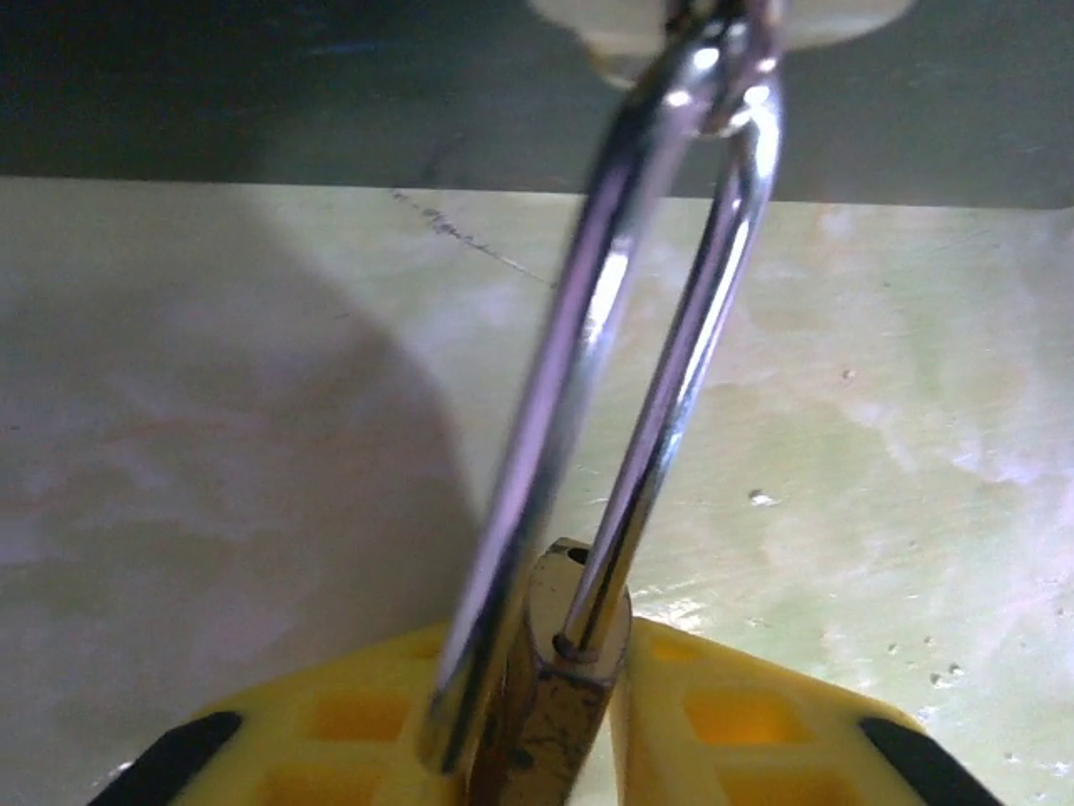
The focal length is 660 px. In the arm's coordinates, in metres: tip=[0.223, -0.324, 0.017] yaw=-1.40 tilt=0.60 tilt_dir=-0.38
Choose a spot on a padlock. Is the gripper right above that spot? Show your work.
Padlock: pixel (551, 680)
Spot straight below the gripper: (544, 608)
Gap right in the picture: about -0.008 m
Gap up in the picture: about 0.000 m
Picture right, in the arm's axes = (cos(yaw), sin(yaw)) = (cos(-1.40), sin(-1.40)) = (0.170, -0.985)
Picture up, in the arm's axes = (-sin(yaw), cos(yaw)) = (0.985, 0.170)
Move = gap right * picture right + gap up * picture up = -0.008 * (0.170, -0.985) + 0.000 * (0.985, 0.170) = (-0.001, 0.008) m
New position = tip + move = (0.223, -0.324) + (-0.001, 0.008) = (0.222, -0.316) m
Distance to move = sqrt((-0.001)^2 + 0.008^2) = 0.008 m
Lined up (within 0.02 m)? 0.008 < 0.02, so yes
